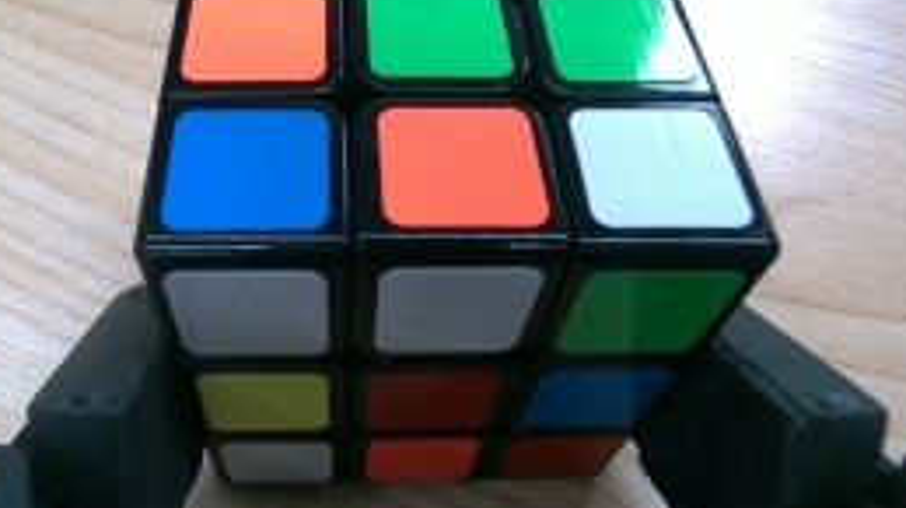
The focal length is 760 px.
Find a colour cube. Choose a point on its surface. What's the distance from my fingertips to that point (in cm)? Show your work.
Where the fingertips would meet: at (414, 338), depth ≈ 11.2 cm
Colour cube: at (439, 159), depth ≈ 6.3 cm
Forward = object depth − fingertip depth = 6.3 − 11.2 = -4.9 cm
Right of the fingertips ≈ -0.2 cm
Down from the fingertips ≈ -1.8 cm
Distance = √(forward² + right² + down²) = √((-4.9)² + (-0.2)² + (-1.8)²) = 5.2 cm
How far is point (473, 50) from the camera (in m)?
0.070
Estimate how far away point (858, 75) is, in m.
0.164
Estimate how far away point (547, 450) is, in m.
0.089
